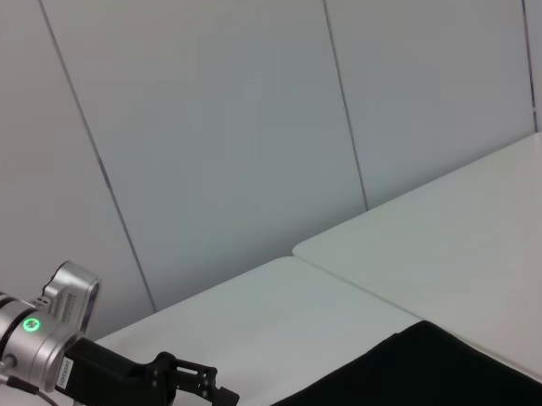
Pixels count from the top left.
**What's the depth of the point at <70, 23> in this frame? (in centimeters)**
72.1cm

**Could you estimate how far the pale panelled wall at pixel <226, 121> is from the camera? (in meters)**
0.829m

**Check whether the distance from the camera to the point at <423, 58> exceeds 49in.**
no

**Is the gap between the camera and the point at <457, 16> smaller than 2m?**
yes

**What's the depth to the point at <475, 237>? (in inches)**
29.4in

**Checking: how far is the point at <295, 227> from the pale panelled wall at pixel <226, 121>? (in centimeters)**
21.1cm

